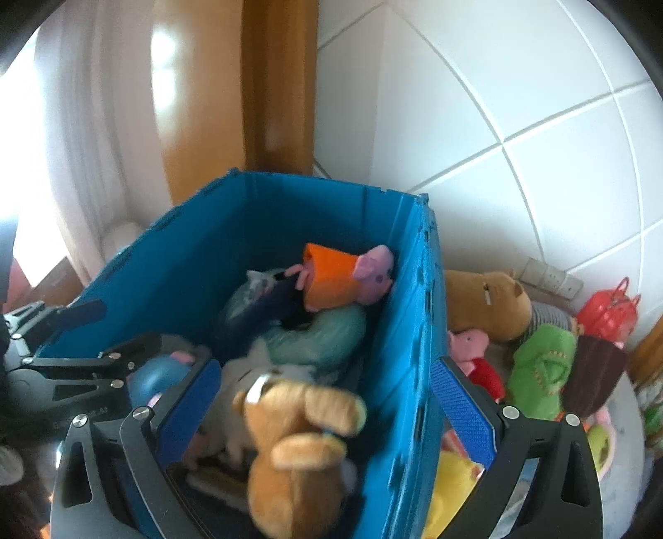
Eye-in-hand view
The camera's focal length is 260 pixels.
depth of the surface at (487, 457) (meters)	0.06
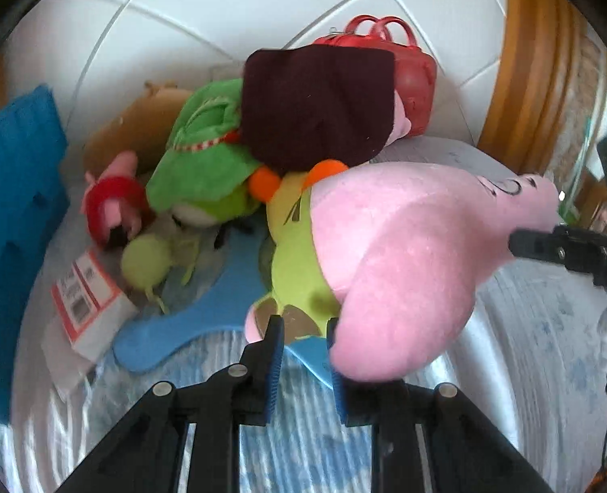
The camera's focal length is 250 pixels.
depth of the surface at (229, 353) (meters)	0.20
